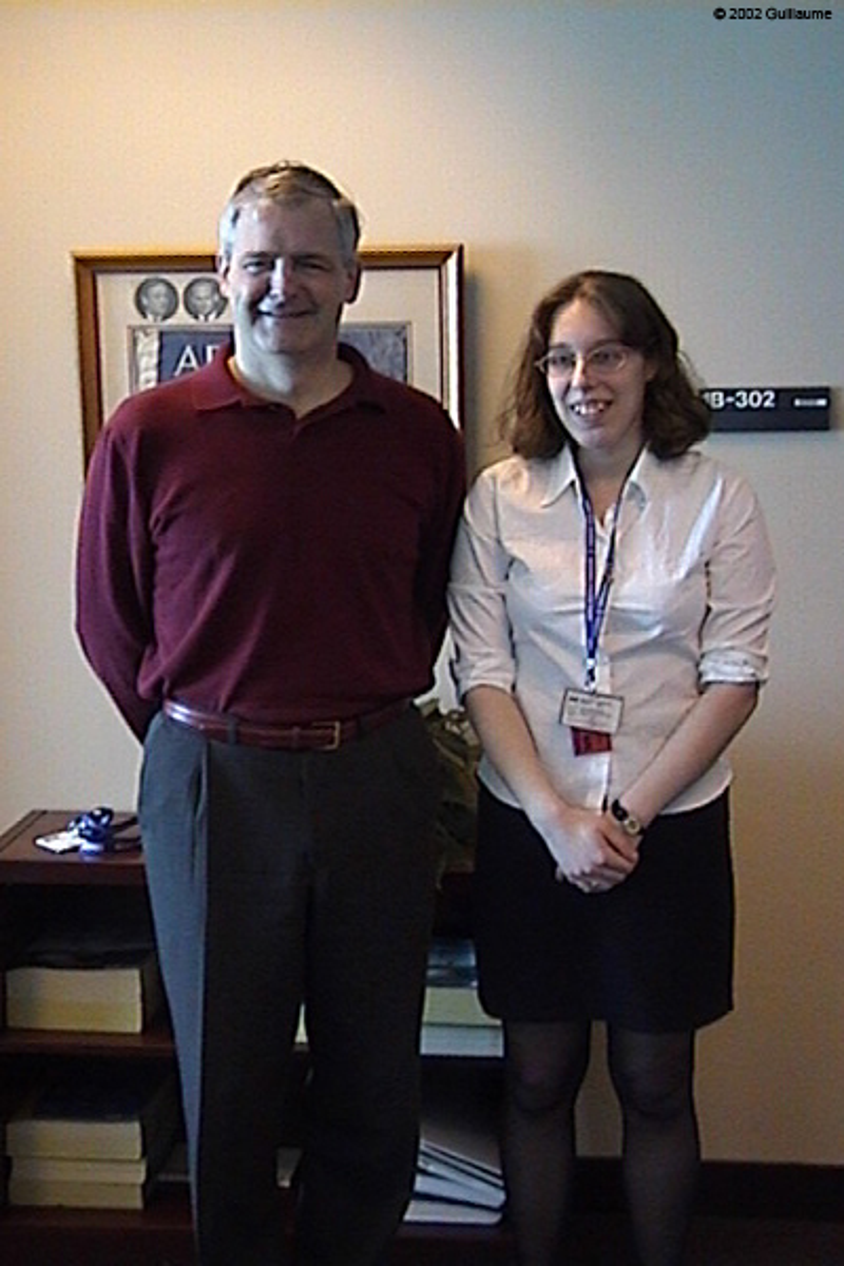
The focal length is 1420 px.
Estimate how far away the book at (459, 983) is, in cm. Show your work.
Edge pixels: (459, 940), (459, 1026)
Real size ≈ 13.3 cm
Size in pixels = 1026 − 940 = 86 px
Depth = focal length × real size ÷ size in pixels = 1420 × 13.3 ÷ 86 = 219.6 cm
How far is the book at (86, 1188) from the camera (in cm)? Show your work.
Edge pixels: (8, 1183), (147, 1187)
Real size ≈ 22.0 cm
Size in pixels = √((147 − 8)² + (1187 − 1183)²) = 139 px
Depth = focal length × real size ÷ size in pixels = 1420 × 22.0 ÷ 139 = 224.7 cm
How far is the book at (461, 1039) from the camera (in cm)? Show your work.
Edge pixels: (420, 1041), (503, 1041)
Real size ≈ 12.7 cm
Size in pixels = 503 − 420 = 83 px
Depth = focal length × real size ÷ size in pixels = 1420 × 12.7 ÷ 83 = 217.3 cm
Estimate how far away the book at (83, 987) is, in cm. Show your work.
Edge pixels: (4, 1003), (162, 993)
Real size ≈ 24.4 cm
Size in pixels = √((162 − 4)² + (1003 − 993)²) = 158 px
Depth = focal length × real size ÷ size in pixels = 1420 × 24.4 ÷ 158 = 219.3 cm
